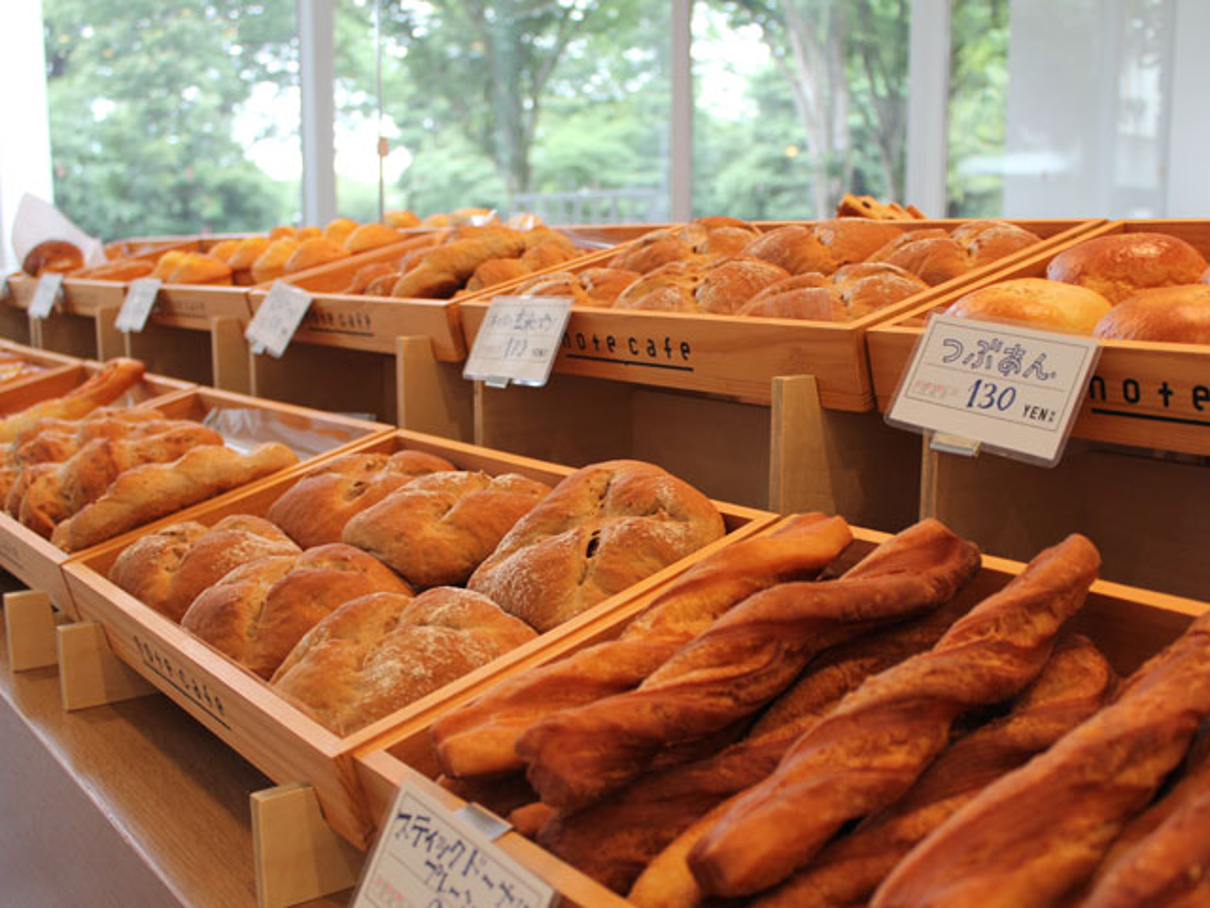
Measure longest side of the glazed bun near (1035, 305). 8.6 centimetres
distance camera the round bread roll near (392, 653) 83.7 centimetres
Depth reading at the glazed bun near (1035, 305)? 94.1 centimetres
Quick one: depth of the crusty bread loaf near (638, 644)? 75.0 centimetres
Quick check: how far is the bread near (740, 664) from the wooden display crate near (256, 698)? 26.2 centimetres
